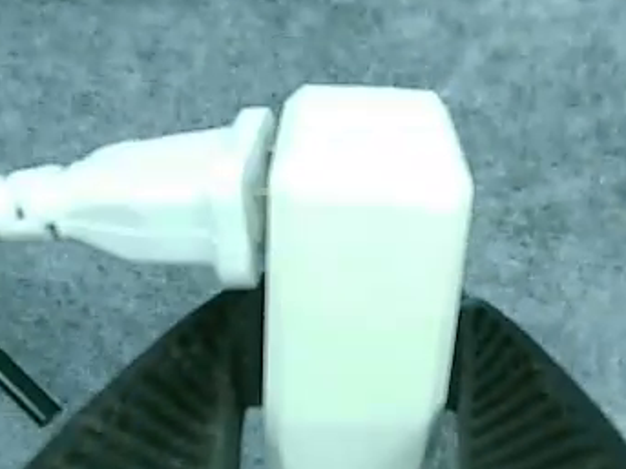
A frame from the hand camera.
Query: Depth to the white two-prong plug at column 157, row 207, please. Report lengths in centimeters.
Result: around 11.3 centimeters
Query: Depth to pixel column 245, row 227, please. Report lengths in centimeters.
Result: around 10.8 centimeters
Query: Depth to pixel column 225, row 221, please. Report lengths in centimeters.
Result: around 10.8 centimeters
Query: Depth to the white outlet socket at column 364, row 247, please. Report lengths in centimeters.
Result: around 10.2 centimeters
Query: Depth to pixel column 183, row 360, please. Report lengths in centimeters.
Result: around 11.0 centimeters
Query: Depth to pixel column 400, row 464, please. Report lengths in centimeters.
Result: around 11.6 centimeters
